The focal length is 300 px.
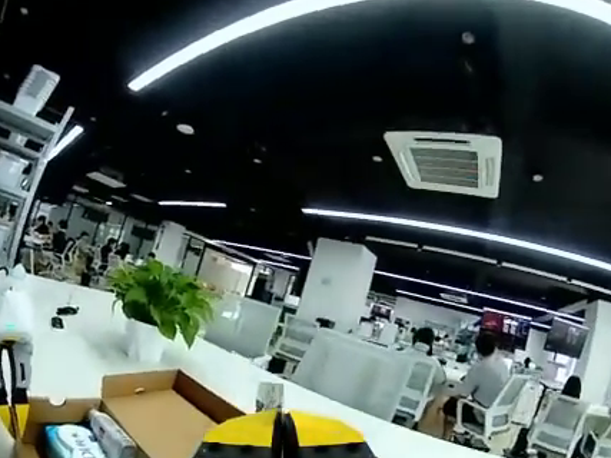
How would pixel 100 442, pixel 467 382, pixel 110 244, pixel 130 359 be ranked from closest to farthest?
pixel 100 442 < pixel 130 359 < pixel 467 382 < pixel 110 244

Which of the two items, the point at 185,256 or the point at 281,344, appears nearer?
the point at 281,344

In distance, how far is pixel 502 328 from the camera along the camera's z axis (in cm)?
262.0

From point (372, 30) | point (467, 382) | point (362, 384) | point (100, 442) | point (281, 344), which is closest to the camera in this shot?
point (100, 442)

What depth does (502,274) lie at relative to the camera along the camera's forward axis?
14.950ft

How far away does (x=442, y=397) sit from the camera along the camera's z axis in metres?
2.213

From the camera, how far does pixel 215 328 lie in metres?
2.078

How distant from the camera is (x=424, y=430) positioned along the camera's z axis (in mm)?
2107

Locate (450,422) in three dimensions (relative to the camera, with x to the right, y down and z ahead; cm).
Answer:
(137.4, 166.2, 207.4)

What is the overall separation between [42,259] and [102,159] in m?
2.012

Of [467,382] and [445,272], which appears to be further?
[445,272]

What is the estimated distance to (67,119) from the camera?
1700 millimetres

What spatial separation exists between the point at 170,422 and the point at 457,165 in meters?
2.559

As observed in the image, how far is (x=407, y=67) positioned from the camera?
1.793 m

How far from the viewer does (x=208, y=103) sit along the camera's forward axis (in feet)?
8.978

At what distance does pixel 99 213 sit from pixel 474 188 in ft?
18.323

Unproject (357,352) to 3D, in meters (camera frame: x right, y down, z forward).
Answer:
(0.216, 0.488, 1.125)

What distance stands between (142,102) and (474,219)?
13.287 feet

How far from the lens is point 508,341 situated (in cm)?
251.2

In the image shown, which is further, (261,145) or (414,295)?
(414,295)

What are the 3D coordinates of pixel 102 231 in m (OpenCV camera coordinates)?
(-3.551, -0.086, 4.451)

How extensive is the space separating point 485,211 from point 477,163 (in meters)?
1.139

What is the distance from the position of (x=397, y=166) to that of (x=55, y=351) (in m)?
3.039
